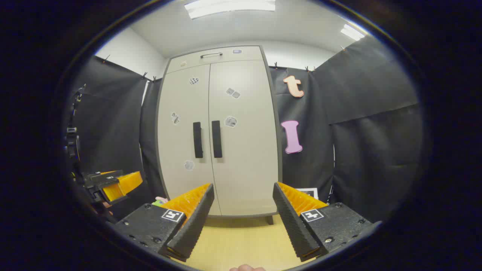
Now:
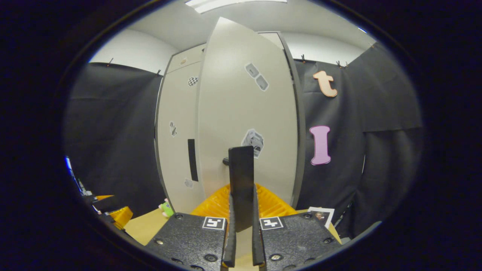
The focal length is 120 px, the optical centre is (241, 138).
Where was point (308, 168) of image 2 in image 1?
[285, 157]
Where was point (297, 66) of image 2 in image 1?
[271, 72]
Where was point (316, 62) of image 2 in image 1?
[287, 68]
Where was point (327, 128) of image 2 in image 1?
[296, 122]
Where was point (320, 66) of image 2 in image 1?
[290, 71]
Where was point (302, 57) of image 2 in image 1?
[275, 64]
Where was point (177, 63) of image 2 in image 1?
[177, 65]
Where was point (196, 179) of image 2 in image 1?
[199, 156]
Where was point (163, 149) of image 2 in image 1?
[163, 137]
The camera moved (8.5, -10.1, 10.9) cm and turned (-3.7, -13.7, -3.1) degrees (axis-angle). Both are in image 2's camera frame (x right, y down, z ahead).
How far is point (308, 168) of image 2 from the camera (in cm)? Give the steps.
Same point in image 1: (285, 157)
Lens distortion: too large to triangulate
Depth by eye ≈ 75.2 cm
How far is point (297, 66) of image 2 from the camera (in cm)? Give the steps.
Same point in image 1: (271, 72)
Lens distortion: too large to triangulate
Depth by eye ≈ 79.7 cm
